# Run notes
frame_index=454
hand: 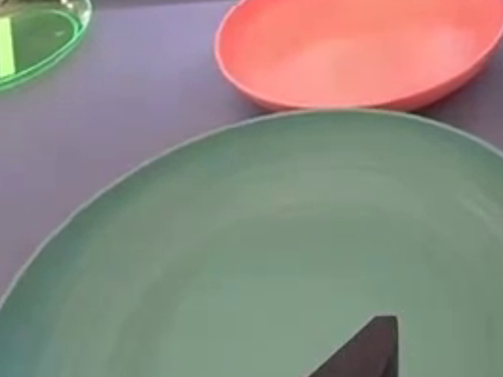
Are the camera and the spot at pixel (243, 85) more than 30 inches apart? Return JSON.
{"value": false}
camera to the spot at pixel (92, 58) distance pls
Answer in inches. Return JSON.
{"value_in": 20.6}
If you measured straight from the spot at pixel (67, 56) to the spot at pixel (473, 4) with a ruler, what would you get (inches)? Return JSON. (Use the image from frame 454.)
{"value_in": 12.5}
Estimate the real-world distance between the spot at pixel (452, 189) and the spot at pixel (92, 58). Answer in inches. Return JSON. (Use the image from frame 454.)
{"value_in": 13.0}
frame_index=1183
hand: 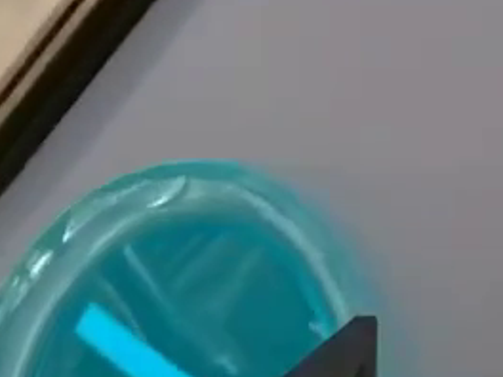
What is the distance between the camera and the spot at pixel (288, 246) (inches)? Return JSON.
{"value_in": 7.9}
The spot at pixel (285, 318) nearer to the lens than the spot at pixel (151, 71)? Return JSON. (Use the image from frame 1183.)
{"value": true}
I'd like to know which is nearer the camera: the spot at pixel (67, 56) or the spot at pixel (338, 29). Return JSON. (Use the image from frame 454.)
{"value": "spot at pixel (338, 29)"}
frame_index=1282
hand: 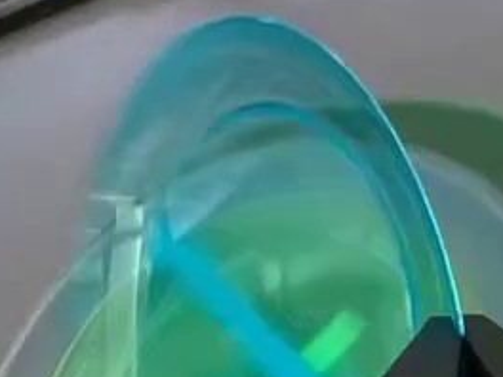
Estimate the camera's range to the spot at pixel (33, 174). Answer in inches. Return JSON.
{"value_in": 15.8}
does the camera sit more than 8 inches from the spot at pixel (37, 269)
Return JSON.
{"value": true}
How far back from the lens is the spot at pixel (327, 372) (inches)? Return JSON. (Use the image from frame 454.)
{"value_in": 3.1}
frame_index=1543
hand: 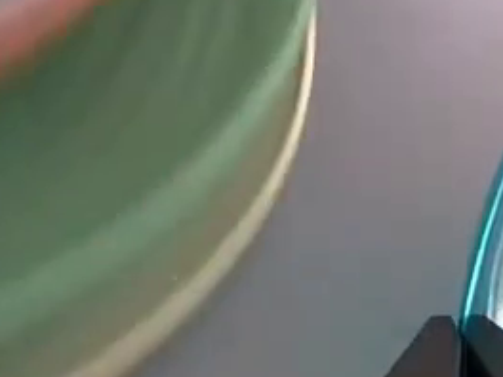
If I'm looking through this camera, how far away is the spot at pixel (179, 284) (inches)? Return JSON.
{"value_in": 5.9}
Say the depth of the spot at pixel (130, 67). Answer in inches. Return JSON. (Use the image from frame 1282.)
{"value_in": 16.8}
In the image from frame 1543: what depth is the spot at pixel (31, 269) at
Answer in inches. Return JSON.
{"value_in": 5.5}
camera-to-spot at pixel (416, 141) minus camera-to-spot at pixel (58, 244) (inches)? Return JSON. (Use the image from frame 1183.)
{"value_in": -2.5}
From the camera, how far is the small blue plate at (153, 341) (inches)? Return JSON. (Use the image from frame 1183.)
{"value_in": 8.6}
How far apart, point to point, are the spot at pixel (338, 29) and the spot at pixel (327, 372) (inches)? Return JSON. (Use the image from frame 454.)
{"value_in": 16.0}
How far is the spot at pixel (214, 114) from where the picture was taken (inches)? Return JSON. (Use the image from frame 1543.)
{"value_in": 6.6}
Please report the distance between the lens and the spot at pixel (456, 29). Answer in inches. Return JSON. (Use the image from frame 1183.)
{"value_in": 7.6}
